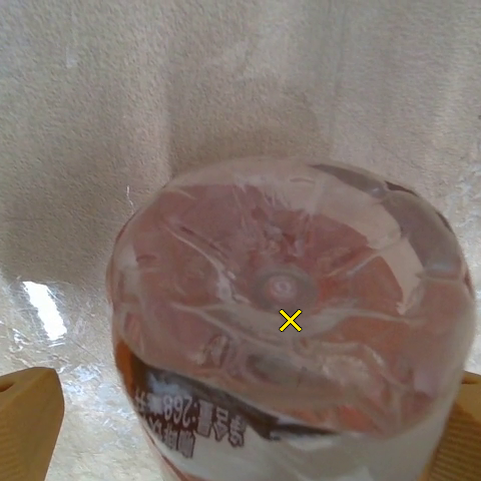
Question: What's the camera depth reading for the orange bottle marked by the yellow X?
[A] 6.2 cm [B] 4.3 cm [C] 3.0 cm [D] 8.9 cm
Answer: A

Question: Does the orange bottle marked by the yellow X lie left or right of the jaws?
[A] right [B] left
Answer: A

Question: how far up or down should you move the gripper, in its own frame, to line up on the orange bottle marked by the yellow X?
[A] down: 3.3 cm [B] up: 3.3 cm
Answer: B

